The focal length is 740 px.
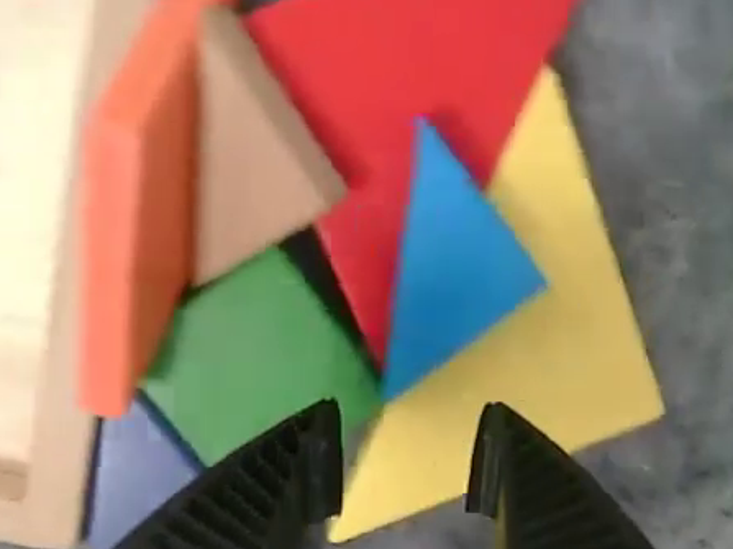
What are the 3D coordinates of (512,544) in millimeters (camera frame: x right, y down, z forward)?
(18, 34, 92)

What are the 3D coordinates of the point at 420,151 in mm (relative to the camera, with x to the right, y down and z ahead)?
(9, -20, 122)

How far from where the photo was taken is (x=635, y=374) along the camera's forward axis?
5.36 inches

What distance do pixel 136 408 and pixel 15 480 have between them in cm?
2.8

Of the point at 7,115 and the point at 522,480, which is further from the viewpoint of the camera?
the point at 7,115

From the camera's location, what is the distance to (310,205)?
0.123 meters

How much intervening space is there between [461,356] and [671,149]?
52 mm

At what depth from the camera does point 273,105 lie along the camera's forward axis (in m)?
0.121

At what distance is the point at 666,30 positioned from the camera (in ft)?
0.423

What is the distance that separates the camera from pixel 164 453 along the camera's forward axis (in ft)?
0.445

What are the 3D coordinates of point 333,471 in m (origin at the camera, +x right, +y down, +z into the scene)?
(-0.005, 0.031, 0.116)

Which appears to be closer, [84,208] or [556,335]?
[84,208]

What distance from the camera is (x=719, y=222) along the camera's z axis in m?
0.136

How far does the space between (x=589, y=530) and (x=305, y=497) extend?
0.042 metres

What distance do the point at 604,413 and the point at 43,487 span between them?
10.4 cm

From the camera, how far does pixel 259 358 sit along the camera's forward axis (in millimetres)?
132

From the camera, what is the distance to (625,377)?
0.136 meters

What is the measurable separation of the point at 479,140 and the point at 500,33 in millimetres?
17

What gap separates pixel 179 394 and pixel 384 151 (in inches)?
2.22

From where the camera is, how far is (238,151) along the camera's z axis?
12.2 cm

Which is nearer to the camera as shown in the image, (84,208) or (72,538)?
(84,208)
